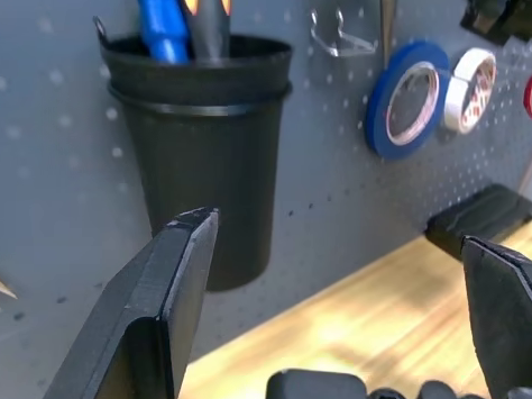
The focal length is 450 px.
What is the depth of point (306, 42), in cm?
31.5
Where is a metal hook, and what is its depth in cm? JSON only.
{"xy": [358, 47], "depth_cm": 35.0}
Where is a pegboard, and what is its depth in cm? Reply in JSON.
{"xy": [52, 210], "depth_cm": 24.9}
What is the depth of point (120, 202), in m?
0.275
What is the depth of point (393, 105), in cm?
40.4
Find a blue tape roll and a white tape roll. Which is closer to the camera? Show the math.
Blue tape roll: at (421, 56), depth ≈ 39.7 cm
White tape roll: at (476, 67), depth ≈ 45.0 cm
Compare the depths: 39.7 < 45.0
Closer to the camera: blue tape roll
